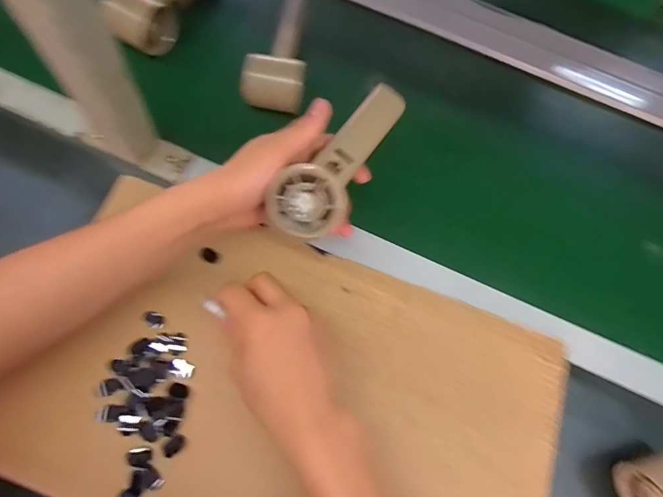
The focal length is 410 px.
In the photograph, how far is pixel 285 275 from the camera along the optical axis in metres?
0.399

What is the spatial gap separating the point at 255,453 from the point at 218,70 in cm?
46.2

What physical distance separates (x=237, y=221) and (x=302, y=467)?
19.2 cm

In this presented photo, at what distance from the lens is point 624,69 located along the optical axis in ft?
2.131

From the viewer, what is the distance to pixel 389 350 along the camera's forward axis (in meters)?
0.391

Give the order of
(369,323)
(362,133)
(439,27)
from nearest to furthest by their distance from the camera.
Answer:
(362,133), (369,323), (439,27)

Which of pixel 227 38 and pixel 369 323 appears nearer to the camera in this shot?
pixel 369 323

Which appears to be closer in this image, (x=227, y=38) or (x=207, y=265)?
(x=207, y=265)

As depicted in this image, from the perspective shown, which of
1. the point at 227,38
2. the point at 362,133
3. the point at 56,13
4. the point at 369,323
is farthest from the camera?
the point at 227,38

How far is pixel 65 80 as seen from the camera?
0.313 meters

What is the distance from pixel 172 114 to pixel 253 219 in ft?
0.851

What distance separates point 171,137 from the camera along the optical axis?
1.741ft

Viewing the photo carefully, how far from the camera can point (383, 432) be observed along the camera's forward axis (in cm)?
37.1

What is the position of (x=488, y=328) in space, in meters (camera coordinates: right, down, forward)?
(0.146, 0.074, 0.392)

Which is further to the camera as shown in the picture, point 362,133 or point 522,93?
point 522,93

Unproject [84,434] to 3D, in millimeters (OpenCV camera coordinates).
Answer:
(-205, 154, 348)

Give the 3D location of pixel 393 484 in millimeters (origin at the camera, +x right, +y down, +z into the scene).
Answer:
(51, 197, 360)

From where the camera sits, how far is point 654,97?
25.38 inches

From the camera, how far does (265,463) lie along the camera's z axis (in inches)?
14.21

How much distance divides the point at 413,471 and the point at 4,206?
0.490 meters

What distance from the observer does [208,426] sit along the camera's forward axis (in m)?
0.362

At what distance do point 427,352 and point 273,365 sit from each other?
0.156 metres

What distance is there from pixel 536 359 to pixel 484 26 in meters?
0.556
